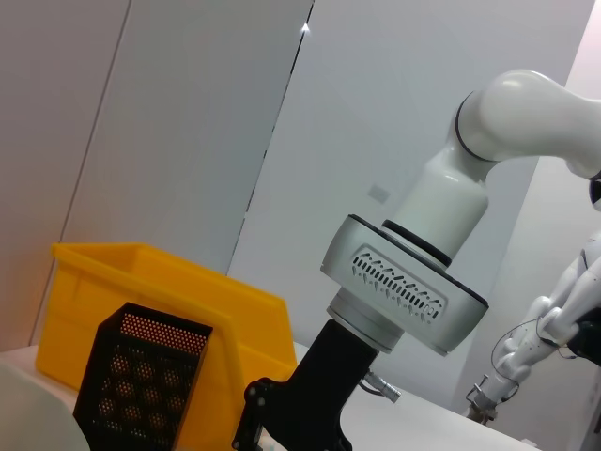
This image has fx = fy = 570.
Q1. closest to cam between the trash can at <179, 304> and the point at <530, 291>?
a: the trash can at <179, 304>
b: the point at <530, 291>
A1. a

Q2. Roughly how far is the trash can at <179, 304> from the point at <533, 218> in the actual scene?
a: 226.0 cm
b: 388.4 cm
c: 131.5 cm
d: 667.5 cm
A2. a

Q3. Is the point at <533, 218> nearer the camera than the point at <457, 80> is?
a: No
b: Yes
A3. a

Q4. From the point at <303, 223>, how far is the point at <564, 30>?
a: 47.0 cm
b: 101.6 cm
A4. a

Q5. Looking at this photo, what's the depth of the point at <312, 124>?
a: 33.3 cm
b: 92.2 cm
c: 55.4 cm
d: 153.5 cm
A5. b

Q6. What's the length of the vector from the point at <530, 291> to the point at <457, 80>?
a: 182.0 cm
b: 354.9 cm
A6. a

